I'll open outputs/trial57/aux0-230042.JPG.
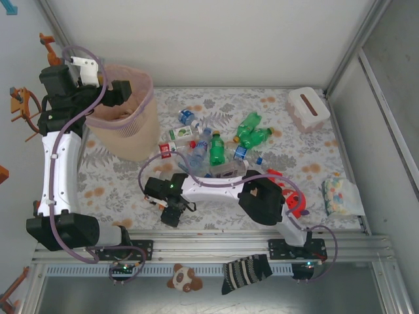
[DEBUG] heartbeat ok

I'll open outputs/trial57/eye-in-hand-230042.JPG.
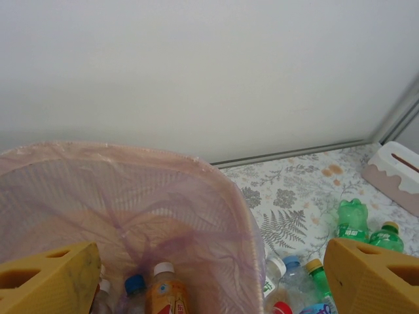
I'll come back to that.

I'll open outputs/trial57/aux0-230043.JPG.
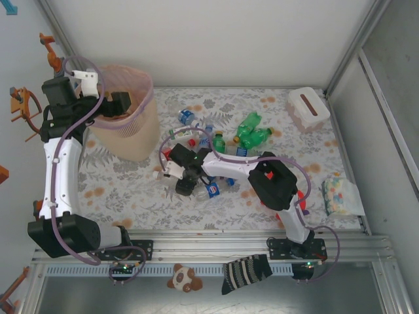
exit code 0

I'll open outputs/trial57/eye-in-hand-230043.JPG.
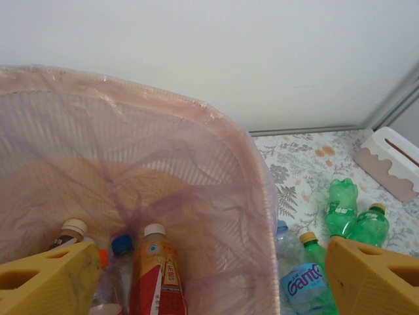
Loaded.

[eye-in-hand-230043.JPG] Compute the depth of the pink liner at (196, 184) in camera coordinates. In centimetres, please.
27.7

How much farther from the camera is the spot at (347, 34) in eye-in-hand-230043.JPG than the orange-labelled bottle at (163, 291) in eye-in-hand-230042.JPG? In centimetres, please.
26.2

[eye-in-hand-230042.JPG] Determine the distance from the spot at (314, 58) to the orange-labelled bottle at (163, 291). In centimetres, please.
56.8

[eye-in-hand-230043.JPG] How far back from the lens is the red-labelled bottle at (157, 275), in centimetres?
29.9

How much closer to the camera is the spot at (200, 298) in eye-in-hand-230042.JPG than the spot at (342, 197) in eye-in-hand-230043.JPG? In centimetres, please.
22.9

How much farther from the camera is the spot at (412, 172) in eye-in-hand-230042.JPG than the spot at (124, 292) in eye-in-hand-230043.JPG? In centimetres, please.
30.0

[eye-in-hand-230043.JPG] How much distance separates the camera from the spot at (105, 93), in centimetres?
23.1

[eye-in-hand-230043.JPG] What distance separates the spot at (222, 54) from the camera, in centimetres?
53.0

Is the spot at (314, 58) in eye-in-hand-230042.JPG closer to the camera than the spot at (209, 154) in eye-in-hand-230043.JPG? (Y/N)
N

